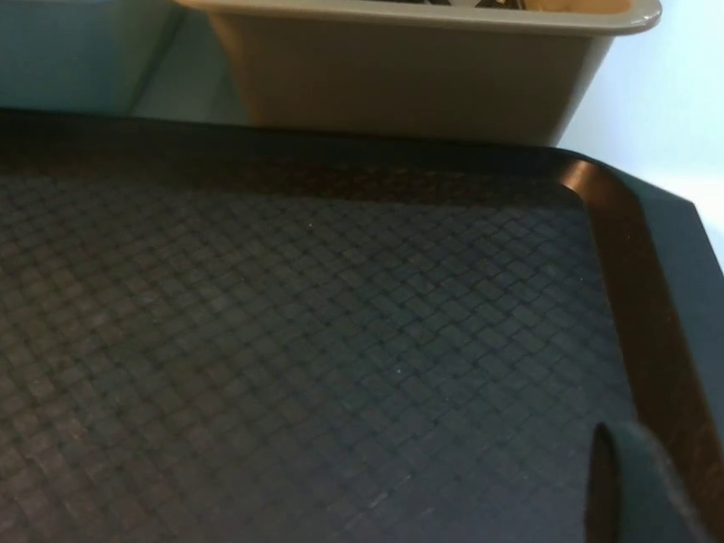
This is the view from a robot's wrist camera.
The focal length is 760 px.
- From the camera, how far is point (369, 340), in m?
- about 0.30 meters
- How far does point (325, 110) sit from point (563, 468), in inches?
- about 9 inches
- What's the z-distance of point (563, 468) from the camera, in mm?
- about 253 millimeters
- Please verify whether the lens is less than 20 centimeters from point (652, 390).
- no
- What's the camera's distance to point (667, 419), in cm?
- about 26 centimeters
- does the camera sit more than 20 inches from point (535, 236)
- no
